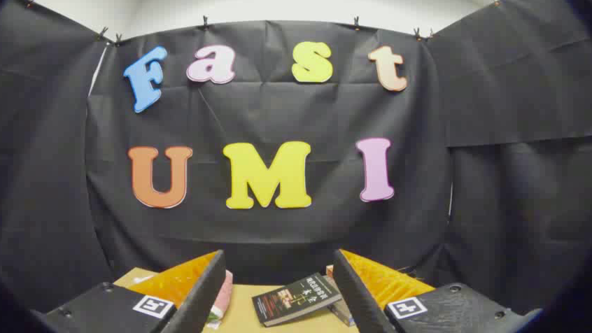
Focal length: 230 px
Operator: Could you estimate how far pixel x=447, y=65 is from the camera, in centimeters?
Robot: 89.4
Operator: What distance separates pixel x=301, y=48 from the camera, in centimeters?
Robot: 97.1
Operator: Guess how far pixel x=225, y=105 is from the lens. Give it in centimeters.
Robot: 91.3
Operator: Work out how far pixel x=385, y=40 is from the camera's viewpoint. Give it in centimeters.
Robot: 100.2
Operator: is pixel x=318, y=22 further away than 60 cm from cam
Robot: Yes.
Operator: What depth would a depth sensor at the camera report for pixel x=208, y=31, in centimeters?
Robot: 95.6
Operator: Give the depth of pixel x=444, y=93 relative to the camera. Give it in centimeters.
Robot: 95.8
